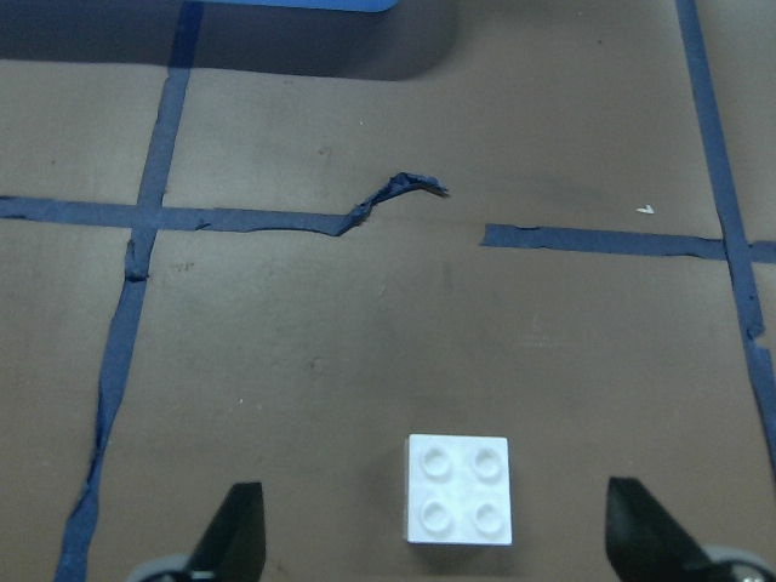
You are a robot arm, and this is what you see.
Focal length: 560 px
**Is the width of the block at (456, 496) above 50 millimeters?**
No

